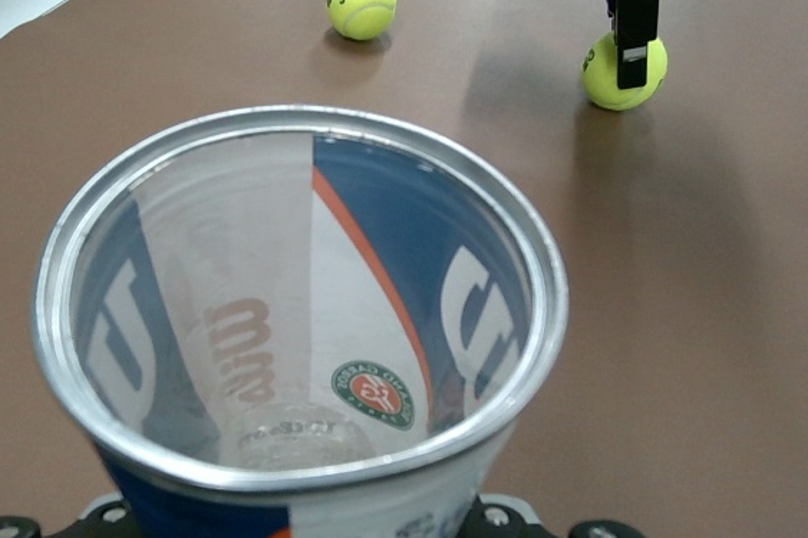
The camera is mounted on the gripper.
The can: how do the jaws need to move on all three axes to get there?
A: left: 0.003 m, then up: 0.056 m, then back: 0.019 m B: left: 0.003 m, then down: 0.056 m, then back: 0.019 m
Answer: A: left: 0.003 m, then up: 0.056 m, then back: 0.019 m
